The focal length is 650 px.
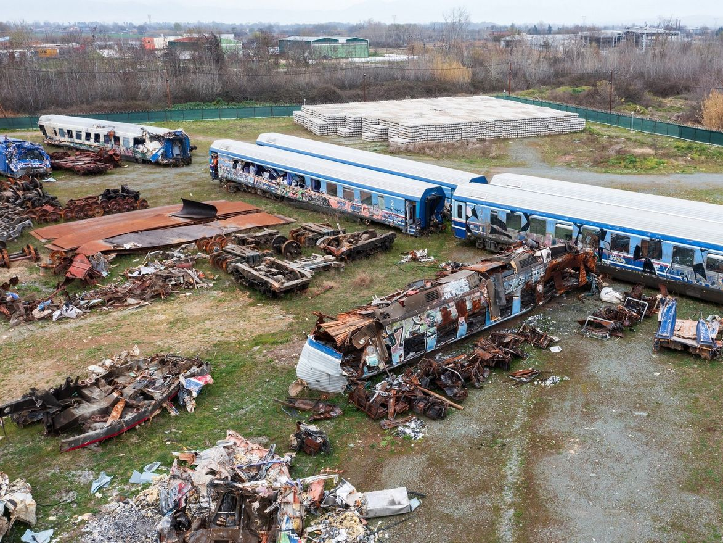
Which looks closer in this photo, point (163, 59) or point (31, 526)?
point (31, 526)

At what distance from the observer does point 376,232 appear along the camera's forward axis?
2660cm

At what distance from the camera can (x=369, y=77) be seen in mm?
77561

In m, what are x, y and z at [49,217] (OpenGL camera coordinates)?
(-14.59, 2.53, -30.62)

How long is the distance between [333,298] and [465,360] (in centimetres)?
644

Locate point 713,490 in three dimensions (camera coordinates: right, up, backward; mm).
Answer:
(6777, -4219, -12289)

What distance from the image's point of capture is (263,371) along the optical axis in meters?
17.2

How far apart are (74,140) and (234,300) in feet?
99.1

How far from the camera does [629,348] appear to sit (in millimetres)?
17922

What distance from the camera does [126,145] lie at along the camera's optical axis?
42656 millimetres

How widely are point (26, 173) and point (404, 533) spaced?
3452cm

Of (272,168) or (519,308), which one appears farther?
(272,168)

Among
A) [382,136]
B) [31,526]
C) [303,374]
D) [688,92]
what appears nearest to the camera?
[31,526]

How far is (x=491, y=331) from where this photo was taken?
19288 millimetres

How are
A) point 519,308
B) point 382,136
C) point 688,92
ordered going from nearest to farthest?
point 519,308
point 382,136
point 688,92

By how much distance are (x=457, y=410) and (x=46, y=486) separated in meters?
8.86

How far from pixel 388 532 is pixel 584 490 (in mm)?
3954

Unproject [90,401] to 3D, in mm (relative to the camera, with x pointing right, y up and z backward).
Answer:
(-6313, -3030, -15247)

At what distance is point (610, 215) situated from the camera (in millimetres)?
22100

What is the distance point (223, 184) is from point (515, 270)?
22.6m

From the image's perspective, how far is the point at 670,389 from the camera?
15.8 m

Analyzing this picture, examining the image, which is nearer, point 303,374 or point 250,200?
point 303,374

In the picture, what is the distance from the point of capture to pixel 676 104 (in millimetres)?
67361
